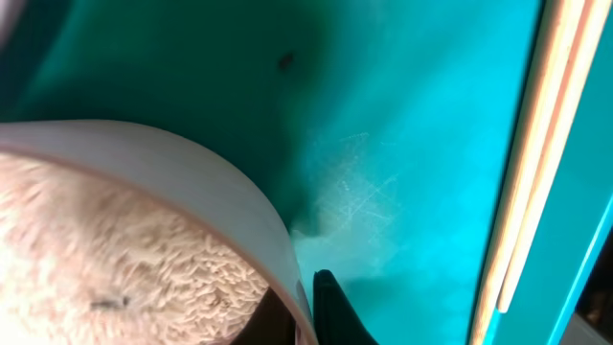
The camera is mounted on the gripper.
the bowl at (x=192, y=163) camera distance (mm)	78
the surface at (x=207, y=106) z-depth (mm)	82
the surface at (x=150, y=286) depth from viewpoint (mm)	103
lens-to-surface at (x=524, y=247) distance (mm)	110
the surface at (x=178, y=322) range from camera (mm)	108
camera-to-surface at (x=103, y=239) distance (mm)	94
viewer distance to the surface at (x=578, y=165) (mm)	93
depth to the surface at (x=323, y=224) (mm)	103
